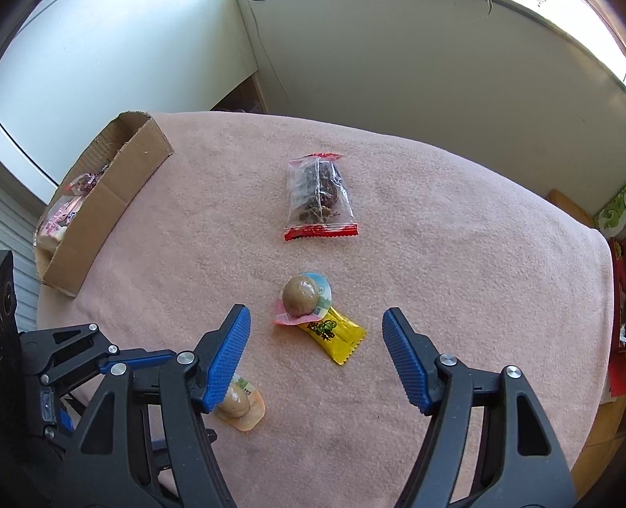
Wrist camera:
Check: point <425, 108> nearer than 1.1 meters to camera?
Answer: yep
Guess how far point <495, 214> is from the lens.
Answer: approximately 0.169 meters
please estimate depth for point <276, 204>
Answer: approximately 0.207 meters
